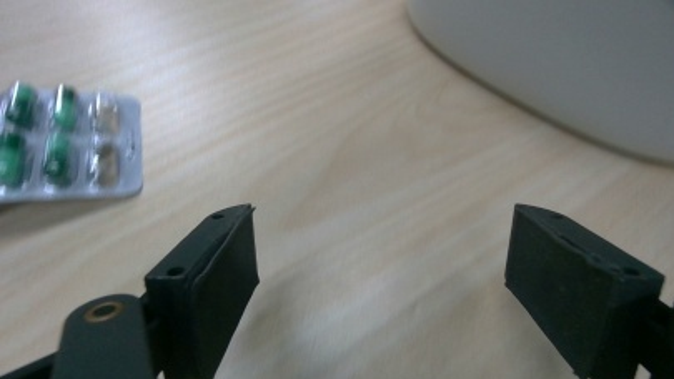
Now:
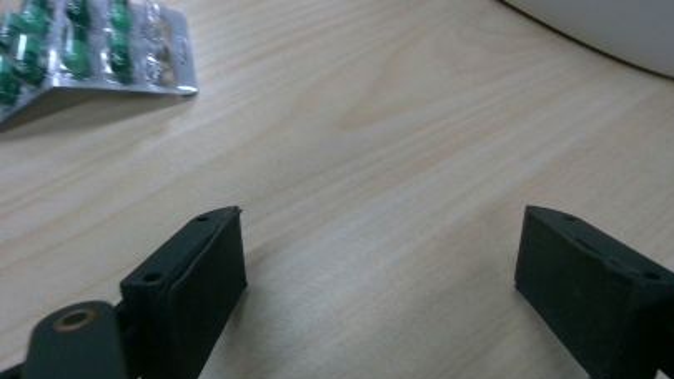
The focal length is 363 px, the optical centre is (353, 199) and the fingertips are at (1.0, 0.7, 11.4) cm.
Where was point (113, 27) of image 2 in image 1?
[56, 126]
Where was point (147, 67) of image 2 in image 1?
[88, 166]
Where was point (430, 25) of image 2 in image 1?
[389, 102]
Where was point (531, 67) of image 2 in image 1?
[493, 147]
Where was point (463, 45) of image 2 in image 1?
[422, 125]
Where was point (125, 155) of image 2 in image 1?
[67, 260]
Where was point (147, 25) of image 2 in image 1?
[95, 118]
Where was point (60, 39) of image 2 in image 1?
out of view
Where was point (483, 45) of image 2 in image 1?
[443, 124]
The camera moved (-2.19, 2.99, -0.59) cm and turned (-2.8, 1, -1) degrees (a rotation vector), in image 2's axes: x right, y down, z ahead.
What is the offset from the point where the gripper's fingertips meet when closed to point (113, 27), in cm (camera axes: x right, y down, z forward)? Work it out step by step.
Same point in image 1: (56, 126)
Lens distortion: small
With the camera's turn undone = (56, 126) rotated by (2.8, -1, 1) degrees = (43, 101)
Parallax in y = 101 - 27 = 74 px
Pixels from centre = 101 - 199 = -98 px
Depth = (focal length · move down - pixels from centre · move ahead) / parallax = (363 · 2.99 - (-98) · (-0.59)) / 74 = (1085.37 - 57.82) / 74 = 1027.55 / 74 = 13.9 cm
Right of the camera ≈ -9.3 cm
Down from the camera ≈ -6.7 cm
From the fingertips = (right, down, depth) - fingertips = (-9.3, -6.7, 13.9) - (1.0, 0.7, 11.4) = (-10.3, -7.4, 2.5) cm
Between the fingers? no
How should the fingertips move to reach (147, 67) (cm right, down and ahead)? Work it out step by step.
Same point in image 1: (88, 166)
Lens distortion: small
With the camera's turn undone = (88, 166) rotated by (2.8, -1, 1) degrees = (77, 143)
Parallax in y = 143 - 67 = 76 px
Pixels from centre = 143 - 199 = -56 px
Depth = (focal length · move down - pixels from centre · move ahead) / parallax = (363 · 2.99 - (-56) · (-0.59)) / 76 = (1085.37 - 33.04) / 76 = 1052.33 / 76 = 13.8 cm
Right of the camera = (x - centre x) · depth / focal length = (147 - 353) · 13.8 / 363 = -7.8 cm
Down from the camera = (y - centre y) · depth / focal length = (67 - 199) · 13.8 / 363 = -5.0 cm
From the fingertips = (right, down, depth) - fingertips = (-7.8, -5.0, 13.8) - (1.0, 0.7, 11.4) = (-8.8, -5.7, 2.4) cm
Between the fingers? no
